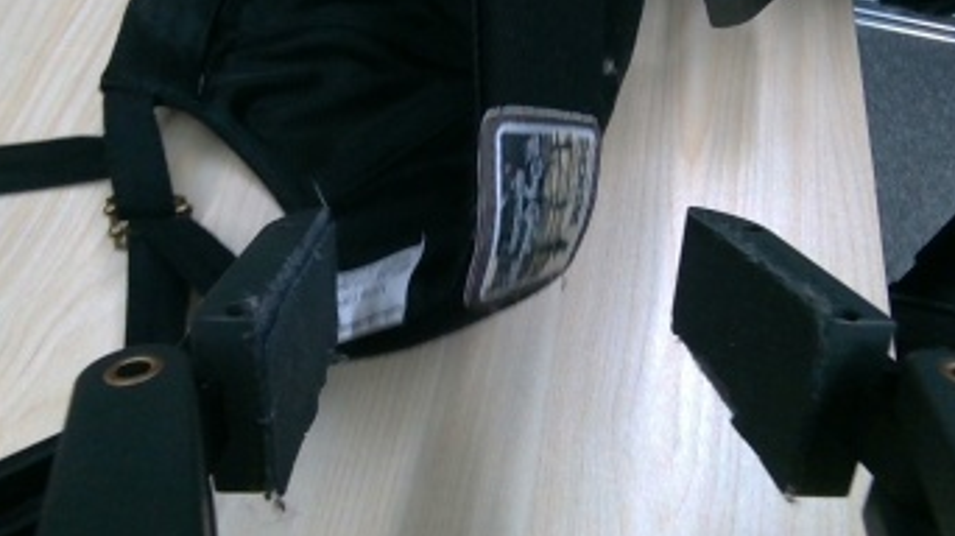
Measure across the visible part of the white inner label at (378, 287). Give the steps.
True span: about 2.1 cm
Edges: (369, 264), (393, 324)
Span in pixels = sqrt((393 - 369)^2 + (324 - 264)^2) = 65 px
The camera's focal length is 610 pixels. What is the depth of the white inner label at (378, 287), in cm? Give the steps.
Depth = focal length * true span / span in pixels = 610 * 2.1 / 65 = 19.7 cm
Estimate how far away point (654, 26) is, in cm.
25.5
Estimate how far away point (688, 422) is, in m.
0.179
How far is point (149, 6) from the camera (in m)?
0.233
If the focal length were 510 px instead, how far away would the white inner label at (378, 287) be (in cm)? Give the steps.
Depth = focal length * true span / span in pixels = 510 * 2.1 / 65 = 16.5 cm
